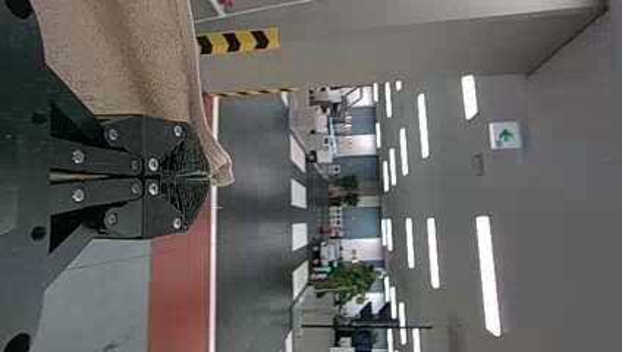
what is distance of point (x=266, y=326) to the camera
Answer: About 427.1 cm from the camera.
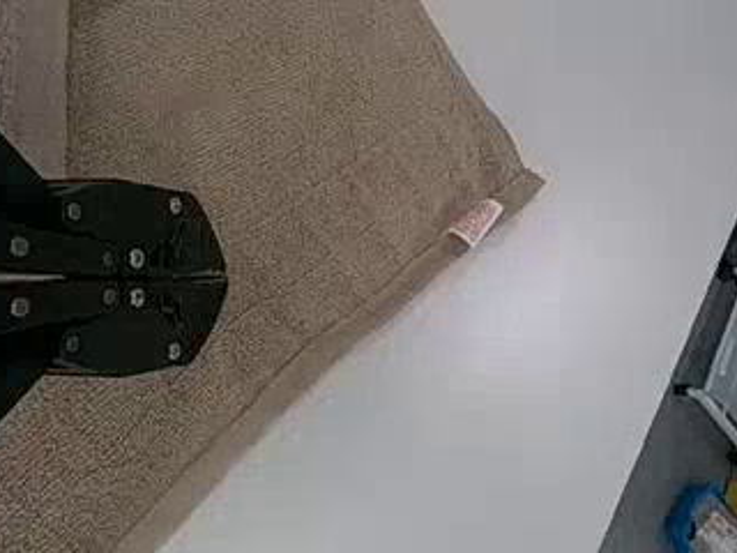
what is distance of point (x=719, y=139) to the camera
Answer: About 39.3 cm from the camera.
